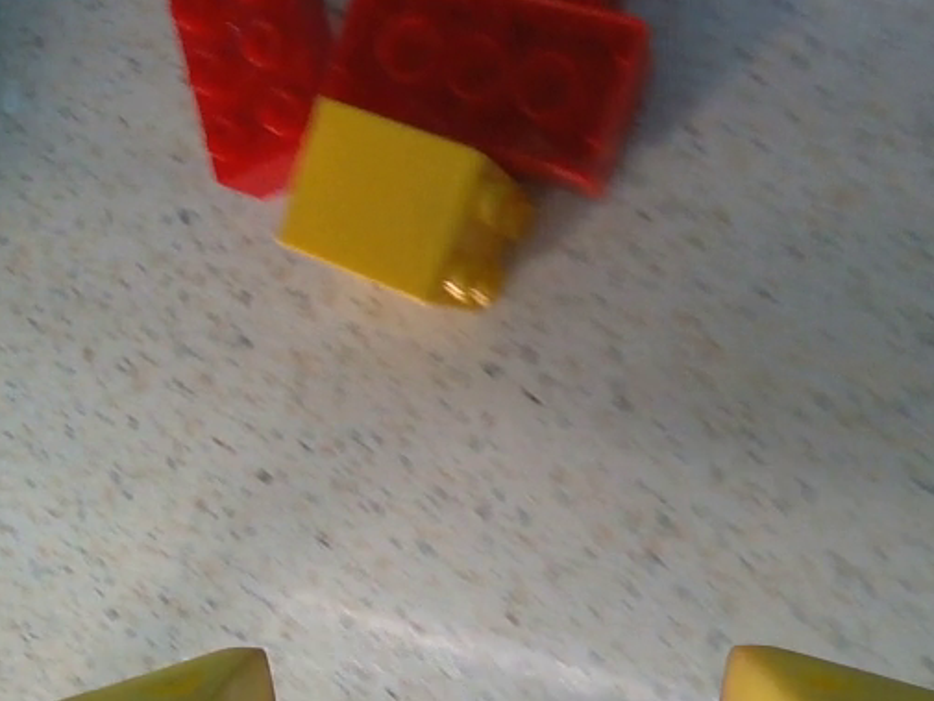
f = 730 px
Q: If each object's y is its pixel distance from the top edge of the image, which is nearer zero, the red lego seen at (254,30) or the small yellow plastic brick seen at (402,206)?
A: The red lego.
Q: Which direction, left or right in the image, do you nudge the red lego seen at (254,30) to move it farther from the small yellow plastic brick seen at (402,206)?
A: Left.
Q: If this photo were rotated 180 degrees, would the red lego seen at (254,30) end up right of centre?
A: Yes.
